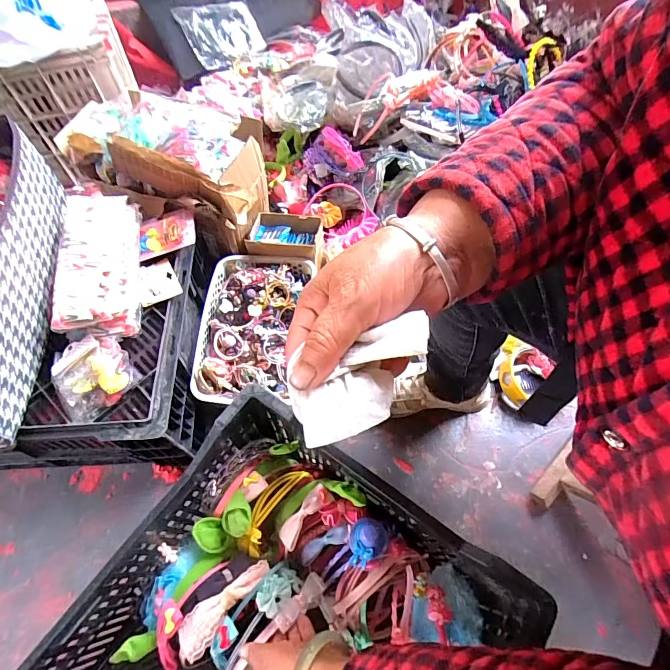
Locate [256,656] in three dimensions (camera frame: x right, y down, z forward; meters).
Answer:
(-0.080, 0.327, 0.409)

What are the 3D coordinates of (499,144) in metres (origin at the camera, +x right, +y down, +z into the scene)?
(0.101, -0.116, 0.245)

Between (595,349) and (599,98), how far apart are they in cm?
16.4

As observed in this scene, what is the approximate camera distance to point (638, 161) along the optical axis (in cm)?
19.8

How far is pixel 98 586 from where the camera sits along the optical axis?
1.391 ft

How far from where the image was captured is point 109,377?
0.515 m

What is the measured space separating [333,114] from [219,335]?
60.4 cm

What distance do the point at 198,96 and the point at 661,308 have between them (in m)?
1.197

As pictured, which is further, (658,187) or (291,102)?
(291,102)

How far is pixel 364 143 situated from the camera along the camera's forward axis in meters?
0.922

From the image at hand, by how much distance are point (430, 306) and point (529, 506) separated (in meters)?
0.568

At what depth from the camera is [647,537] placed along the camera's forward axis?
7.98 inches

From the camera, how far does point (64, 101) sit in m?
0.869

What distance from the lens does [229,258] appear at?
78.0 cm

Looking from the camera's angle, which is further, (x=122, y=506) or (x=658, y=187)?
(x=122, y=506)

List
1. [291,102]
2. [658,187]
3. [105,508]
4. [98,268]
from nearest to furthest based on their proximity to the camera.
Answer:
[658,187] < [98,268] < [105,508] < [291,102]

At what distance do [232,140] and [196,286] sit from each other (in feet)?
0.878

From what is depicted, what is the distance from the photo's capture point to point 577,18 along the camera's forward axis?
1.228m

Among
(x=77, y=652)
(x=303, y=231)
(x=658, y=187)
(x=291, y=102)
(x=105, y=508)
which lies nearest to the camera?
(x=658, y=187)

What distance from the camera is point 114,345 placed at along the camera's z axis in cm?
54.8

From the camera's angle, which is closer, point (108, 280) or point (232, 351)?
point (108, 280)

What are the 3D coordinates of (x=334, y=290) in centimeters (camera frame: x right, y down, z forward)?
(0.0, -2.4, 21.6)

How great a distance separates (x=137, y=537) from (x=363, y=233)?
66.4 cm
